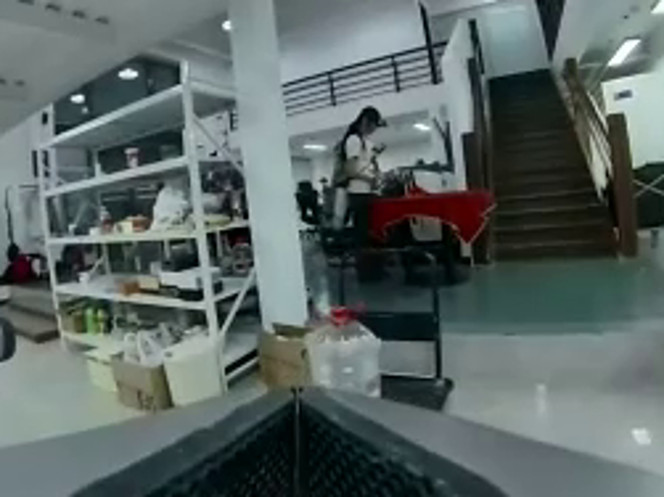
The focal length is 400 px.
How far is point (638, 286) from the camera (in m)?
2.211
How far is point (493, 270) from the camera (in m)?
3.325
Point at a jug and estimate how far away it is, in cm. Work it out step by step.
Pixel: (337, 355)
Edges: (307, 353), (378, 356)
Size in the image = sqrt((378 - 307)^2 + (356 - 353)^2) = 71 px
True size: about 27.5 cm
Depth = focal length * true size / size in the image = 400 * 27.5 / 71 = 154.9 cm
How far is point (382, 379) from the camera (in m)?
1.886
